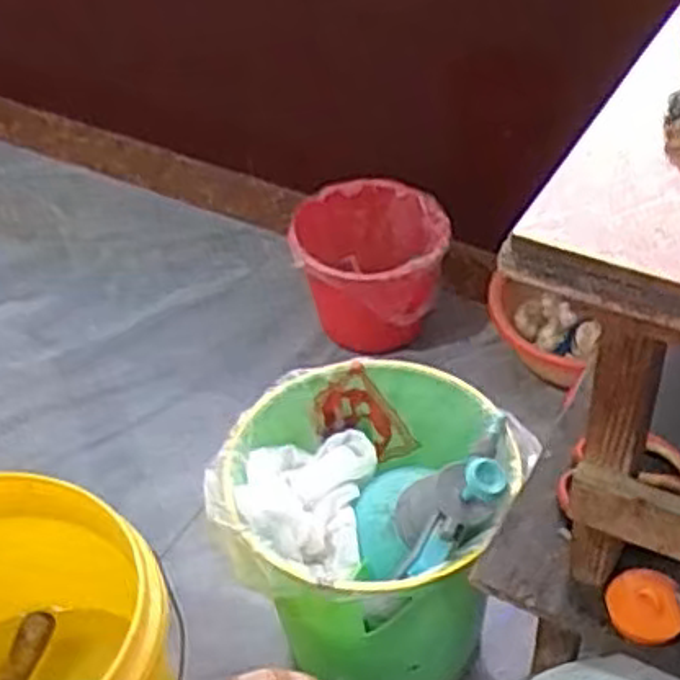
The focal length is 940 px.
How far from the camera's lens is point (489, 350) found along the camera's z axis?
122.5 cm

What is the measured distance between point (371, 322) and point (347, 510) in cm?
38.9

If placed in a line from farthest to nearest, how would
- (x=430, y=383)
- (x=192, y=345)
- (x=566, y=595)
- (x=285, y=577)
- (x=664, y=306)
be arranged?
(x=192, y=345)
(x=430, y=383)
(x=285, y=577)
(x=566, y=595)
(x=664, y=306)

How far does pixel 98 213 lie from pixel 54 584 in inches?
30.32

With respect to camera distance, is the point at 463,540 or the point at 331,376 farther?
the point at 331,376

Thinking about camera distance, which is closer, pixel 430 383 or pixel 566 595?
pixel 566 595

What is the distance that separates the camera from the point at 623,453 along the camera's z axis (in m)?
0.531

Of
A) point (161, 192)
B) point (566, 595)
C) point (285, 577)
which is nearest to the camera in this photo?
point (566, 595)

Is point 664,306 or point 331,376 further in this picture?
point 331,376

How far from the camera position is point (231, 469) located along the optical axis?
0.776 m

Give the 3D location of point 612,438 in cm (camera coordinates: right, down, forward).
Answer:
(15.5, 5.6, 52.4)

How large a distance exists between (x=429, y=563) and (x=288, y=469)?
0.175 meters

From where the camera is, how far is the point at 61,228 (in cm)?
151.5

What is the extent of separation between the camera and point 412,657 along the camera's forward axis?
0.788 meters

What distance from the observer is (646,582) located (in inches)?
23.70

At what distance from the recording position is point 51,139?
1623 mm

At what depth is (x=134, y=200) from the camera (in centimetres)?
154.1

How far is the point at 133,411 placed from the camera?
1196 millimetres

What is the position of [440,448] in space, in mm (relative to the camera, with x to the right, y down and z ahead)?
(95, 103, 883)

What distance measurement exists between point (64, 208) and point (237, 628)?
2.735 ft

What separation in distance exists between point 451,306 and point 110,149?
0.609 metres

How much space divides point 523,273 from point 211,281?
95.6 centimetres

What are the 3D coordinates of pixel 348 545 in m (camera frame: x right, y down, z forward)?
(0.007, 0.176, 0.801)
